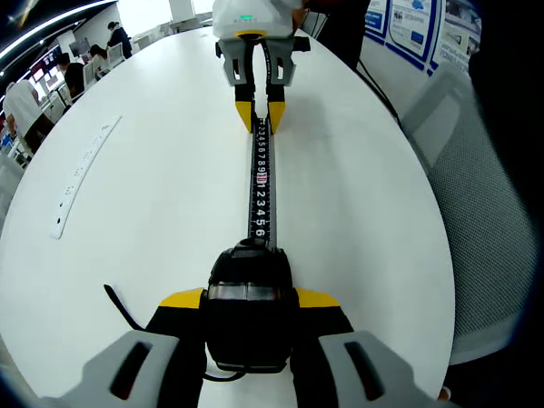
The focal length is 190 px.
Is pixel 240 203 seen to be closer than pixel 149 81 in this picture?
Yes

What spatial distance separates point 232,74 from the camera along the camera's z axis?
187 mm

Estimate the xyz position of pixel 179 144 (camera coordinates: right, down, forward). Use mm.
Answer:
(-128, -83, 236)

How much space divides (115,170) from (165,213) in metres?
0.137

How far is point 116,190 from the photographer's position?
197mm

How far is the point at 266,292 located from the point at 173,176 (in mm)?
189

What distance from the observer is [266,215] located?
0.594 ft

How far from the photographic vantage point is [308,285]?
15.5 cm

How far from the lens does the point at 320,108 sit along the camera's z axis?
287 millimetres

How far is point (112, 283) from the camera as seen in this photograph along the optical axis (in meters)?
0.139

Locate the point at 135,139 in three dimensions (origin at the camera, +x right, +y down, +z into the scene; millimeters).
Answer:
(-225, -109, 248)

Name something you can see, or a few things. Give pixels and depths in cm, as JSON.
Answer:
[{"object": "black tape measure case", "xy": [249, 309], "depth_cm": 7.4}]

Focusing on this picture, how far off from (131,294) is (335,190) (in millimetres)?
245

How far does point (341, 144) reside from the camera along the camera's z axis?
9.56 inches

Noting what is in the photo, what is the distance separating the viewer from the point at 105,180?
0.206 meters

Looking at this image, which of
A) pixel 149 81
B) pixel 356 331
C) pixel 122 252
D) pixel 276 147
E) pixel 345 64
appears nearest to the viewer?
pixel 356 331

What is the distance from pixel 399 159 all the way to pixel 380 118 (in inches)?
4.14

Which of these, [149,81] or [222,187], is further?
[149,81]
